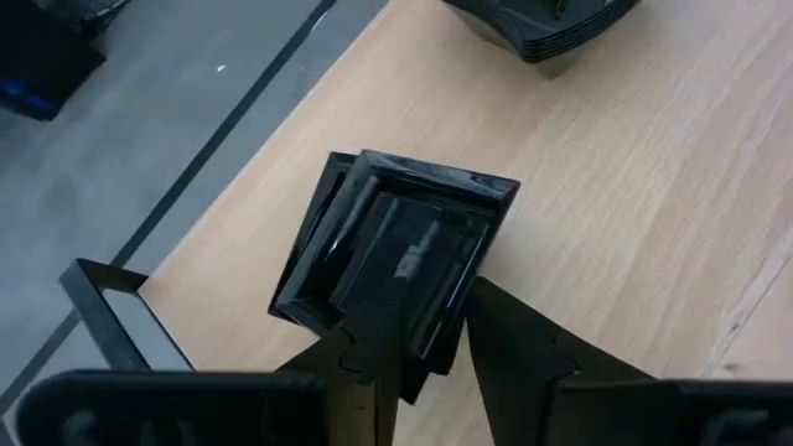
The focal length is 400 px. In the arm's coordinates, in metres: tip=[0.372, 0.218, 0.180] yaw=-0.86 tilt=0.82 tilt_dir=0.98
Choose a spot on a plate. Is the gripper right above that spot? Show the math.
Plate: at (397, 248)
Spot straight below the gripper: (437, 296)
Gap right in the image ≈ -0.009 m
Gap up in the image ≈ 0.012 m
Image right, in the arm's axes = (cos(yaw), sin(yaw)) = (cos(-0.86), sin(-0.86)) = (0.652, -0.758)
Image up, in the arm's axes = (-sin(yaw), cos(yaw)) = (0.758, 0.652)
Move = gap right * image right + gap up * image up = -0.009 * (0.652, -0.758) + 0.012 * (0.758, 0.652) = (0.003, 0.015) m
New position = tip + move = (0.372, 0.218) + (0.003, 0.015) = (0.375, 0.233) m
Distance to move = sqrt(0.003^2 + 0.015^2) = 0.015 m
Lined up (within 0.02 m)? 0.015 < 0.02, so yes
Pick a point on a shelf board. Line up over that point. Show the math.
Shelf board: at (644, 161)
Spot straight below the gripper: (437, 296)
Gap right in the image ≈ 0.069 m
Gap up in the image ≈ 0.050 m
Image right, in the arm's axes = (cos(yaw), sin(yaw)) = (cos(-0.86), sin(-0.86)) = (0.652, -0.758)
Image up, in the arm's axes = (-sin(yaw), cos(yaw)) = (0.758, 0.652)
Move = gap right * image right + gap up * image up = 0.069 * (0.652, -0.758) + 0.050 * (0.758, 0.652) = (0.083, -0.020) m
New position = tip + move = (0.372, 0.218) + (0.083, -0.020) = (0.455, 0.198) m
Distance to move = sqrt(0.083^2 + (-0.020)^2) = 0.085 m
Lined up before moving (within 0.02 m)? 0.085 >= 0.02, so no
